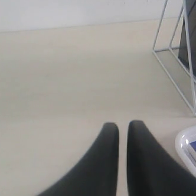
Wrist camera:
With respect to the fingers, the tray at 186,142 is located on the right.
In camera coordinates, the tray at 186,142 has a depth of 36.1 centimetres.
